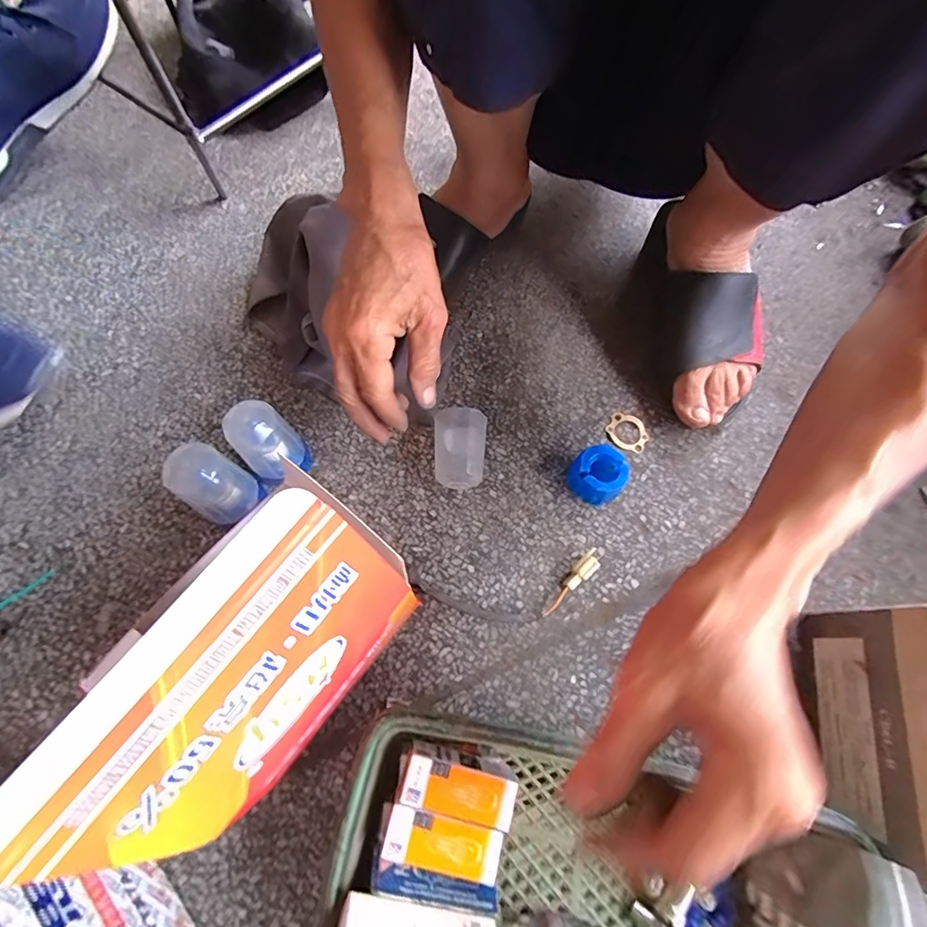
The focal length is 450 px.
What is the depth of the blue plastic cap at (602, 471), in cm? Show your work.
Opposite edges: (617, 449), (581, 499)
True size ~ 5.2 cm
Size in pixels = sqrt((617 - 581)**2 + (499 - 449)**2) = 62 px
Distance from the camera = focal length * true size / size in pixels = 450 * 5.2 / 62 = 37.7 cm
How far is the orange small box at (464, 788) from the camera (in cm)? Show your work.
Opposite edges: (399, 766), (516, 798)
True size ~ 7.2 cm
Size in pixels = sqrt((516 - 399)**2 + (798 - 766)**2) = 121 px
Distance from the camera = focal length * true size / size in pixels = 450 * 7.2 / 121 = 26.8 cm
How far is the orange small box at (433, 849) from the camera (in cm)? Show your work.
Opposite edges: (381, 831), (500, 858)
True size ~ 7.0 cm
Size in pixels = sqrt((500 - 381)**2 + (858 - 831)**2) = 122 px
Distance from the camera = focal length * true size / size in pixels = 450 * 7.0 / 122 = 25.8 cm
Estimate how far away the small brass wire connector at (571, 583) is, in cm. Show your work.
Opposite edges: (599, 557), (541, 614)
True size ~ 6.4 cm
Size in pixels = sqrt((599 - 541)**2 + (614 - 557)**2) = 81 px
Distance from the camera = focal length * true size / size in pixels = 450 * 6.4 / 81 = 35.6 cm
